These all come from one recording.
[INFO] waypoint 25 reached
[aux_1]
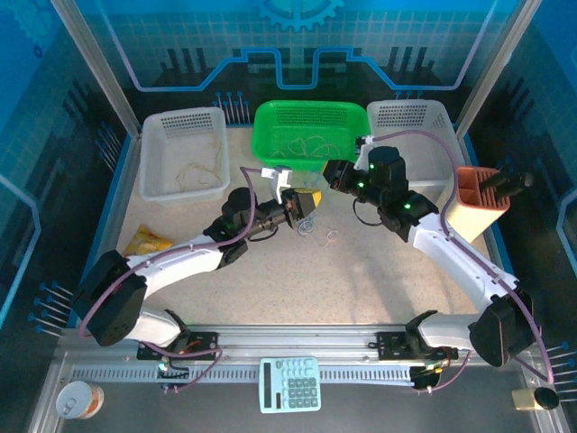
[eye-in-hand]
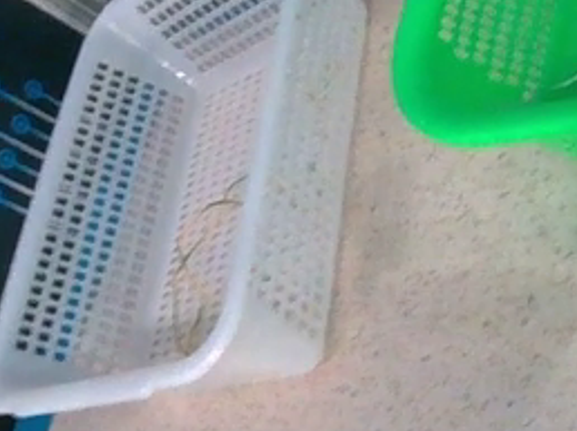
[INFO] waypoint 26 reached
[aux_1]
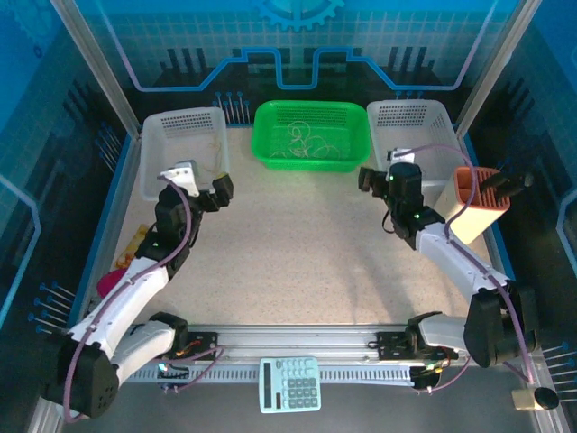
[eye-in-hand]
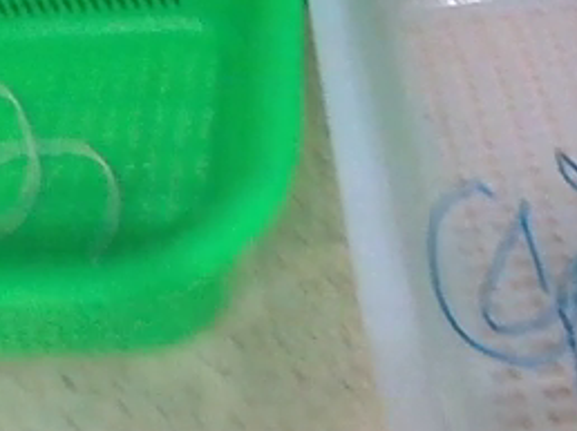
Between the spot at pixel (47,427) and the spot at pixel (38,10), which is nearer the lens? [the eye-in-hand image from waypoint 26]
The spot at pixel (47,427)
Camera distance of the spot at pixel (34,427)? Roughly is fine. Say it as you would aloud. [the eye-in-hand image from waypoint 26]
Thirty-three centimetres
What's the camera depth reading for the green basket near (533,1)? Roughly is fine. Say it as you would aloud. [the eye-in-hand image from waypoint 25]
Forty-seven centimetres
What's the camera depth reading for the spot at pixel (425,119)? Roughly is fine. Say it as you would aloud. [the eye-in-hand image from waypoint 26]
Forty centimetres
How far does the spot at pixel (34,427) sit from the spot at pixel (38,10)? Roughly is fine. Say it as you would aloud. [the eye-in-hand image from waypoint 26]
Twenty-three centimetres
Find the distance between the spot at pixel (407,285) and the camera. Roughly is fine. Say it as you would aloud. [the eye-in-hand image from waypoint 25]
Forty-nine centimetres
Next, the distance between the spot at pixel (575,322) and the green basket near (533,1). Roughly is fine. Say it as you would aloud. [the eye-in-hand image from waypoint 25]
Eighteen centimetres
